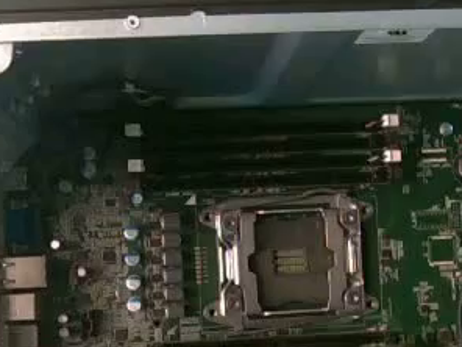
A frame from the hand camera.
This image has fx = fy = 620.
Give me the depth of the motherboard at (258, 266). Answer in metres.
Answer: The motherboard at (258, 266) sits about 0.359 m away.
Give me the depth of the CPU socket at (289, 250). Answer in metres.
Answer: The CPU socket at (289, 250) sits about 0.360 m away.
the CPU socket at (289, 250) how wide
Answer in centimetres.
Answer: 8.3 cm or so.
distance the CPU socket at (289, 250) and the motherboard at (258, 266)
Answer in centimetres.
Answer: 2.0 cm or so.
